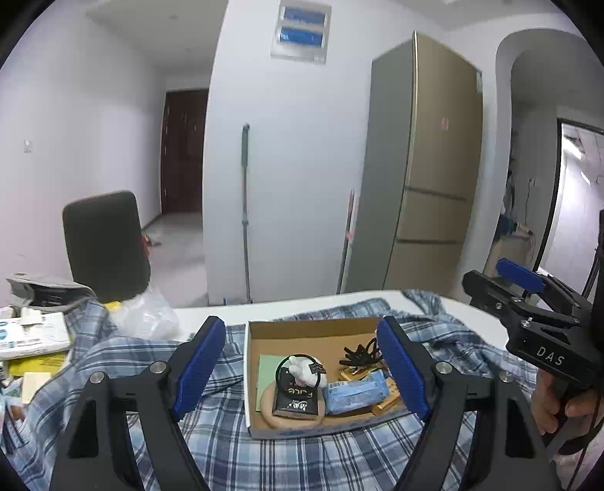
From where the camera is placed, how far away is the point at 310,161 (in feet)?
4.319

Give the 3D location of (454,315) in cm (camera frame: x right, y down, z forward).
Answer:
(37.6, 16.8, 47.8)

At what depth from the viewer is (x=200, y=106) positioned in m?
3.111

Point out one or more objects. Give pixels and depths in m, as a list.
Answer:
- blue plaid shirt (264, 458): 0.181 m
- white plush (302, 371): 0.238 m
- dark chair (105, 246): 0.700 m
- black packet (296, 400): 0.226 m
- white bench (341, 300): 0.520 m
- blue pouch (356, 394): 0.242 m

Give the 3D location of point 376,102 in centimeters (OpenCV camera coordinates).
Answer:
(43.3, -83.8, 115.9)

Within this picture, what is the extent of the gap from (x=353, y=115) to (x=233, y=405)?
4.843 ft

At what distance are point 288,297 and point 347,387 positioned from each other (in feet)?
4.494

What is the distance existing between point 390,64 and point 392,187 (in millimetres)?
713

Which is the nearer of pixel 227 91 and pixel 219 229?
pixel 227 91

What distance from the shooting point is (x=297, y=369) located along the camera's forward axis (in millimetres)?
237

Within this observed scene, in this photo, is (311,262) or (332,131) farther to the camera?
(311,262)

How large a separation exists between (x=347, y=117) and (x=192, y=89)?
321.4cm

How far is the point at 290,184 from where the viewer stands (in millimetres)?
1340

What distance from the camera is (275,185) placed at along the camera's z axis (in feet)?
4.342

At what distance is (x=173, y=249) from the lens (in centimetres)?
243.5

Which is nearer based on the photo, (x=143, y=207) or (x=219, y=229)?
(x=219, y=229)

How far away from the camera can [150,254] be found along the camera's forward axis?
2.256 meters

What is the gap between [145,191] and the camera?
2.833 m
